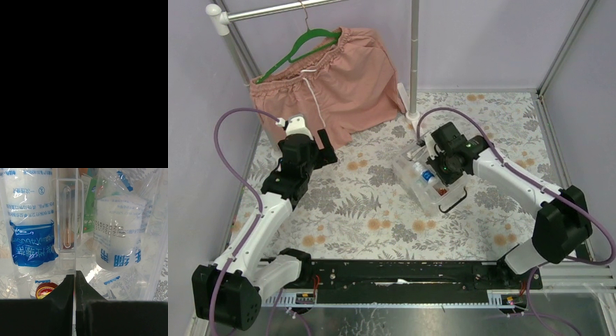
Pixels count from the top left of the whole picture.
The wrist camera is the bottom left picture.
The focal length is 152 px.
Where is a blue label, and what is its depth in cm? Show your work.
Position in the image: (31, 235)
Endpoints: (11, 244), (54, 242)
Size in the image = sqrt((54 - 11)^2 + (244 - 242)^2) = 43 px
Physical size ≈ 3.2 cm
Distance from the camera = focal length * physical size / size in the image = 152 * 3.2 / 43 = 11.3 cm
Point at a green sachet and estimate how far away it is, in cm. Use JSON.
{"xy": [88, 210], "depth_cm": 22.3}
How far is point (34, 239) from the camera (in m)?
0.11
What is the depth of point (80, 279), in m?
0.11
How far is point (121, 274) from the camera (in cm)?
29.3
